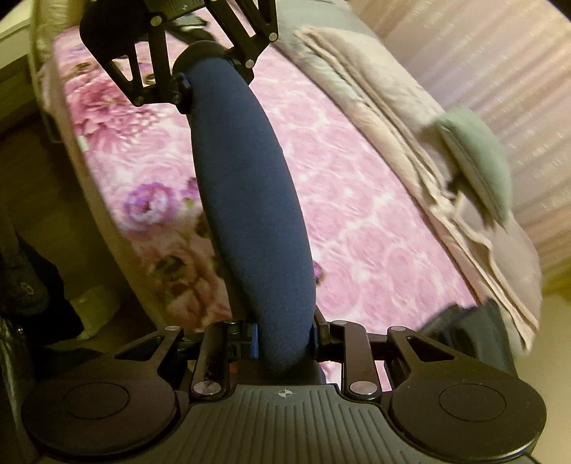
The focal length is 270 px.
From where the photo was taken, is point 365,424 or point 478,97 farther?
point 478,97

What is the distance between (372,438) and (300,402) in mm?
19

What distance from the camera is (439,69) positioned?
1198 mm

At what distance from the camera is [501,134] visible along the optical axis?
1179 mm

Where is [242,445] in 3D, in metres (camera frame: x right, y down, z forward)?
(-0.008, 0.036, 0.038)

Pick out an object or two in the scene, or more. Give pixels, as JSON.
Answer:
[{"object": "beige quilt", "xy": [410, 143]}, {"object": "navy garment", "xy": [250, 200]}, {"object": "grey-green pillow", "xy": [475, 157]}]

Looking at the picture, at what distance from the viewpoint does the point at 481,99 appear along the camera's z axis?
1.14m

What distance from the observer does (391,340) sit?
84 mm

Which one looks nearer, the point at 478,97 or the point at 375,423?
the point at 375,423

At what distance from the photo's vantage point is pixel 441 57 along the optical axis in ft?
3.71

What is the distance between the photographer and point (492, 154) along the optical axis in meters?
0.58

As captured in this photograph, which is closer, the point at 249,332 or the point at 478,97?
the point at 249,332

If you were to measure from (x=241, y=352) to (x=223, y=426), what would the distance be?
4.9cm

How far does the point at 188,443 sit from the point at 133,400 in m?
0.02

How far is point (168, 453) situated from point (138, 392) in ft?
0.06

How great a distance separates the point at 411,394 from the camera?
0.163ft

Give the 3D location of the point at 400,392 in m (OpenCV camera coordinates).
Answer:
(0.026, 0.034, 0.051)

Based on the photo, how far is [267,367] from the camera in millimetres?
102
